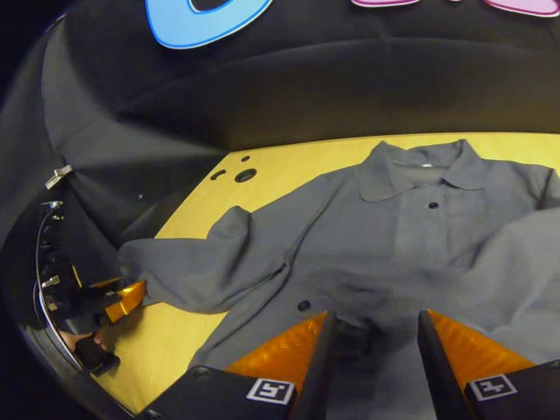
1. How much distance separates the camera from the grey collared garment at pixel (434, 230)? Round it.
29 centimeters.
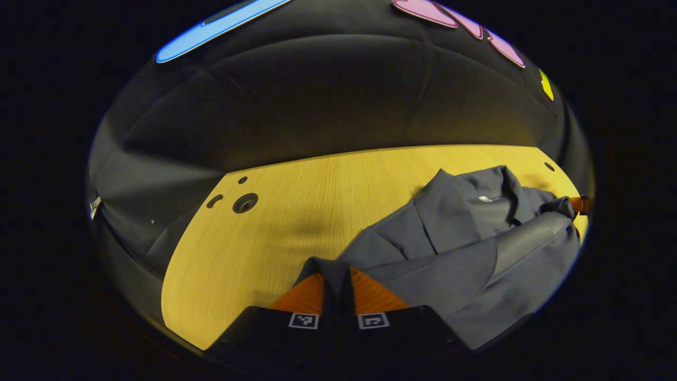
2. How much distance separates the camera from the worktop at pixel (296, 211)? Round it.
22 centimeters.
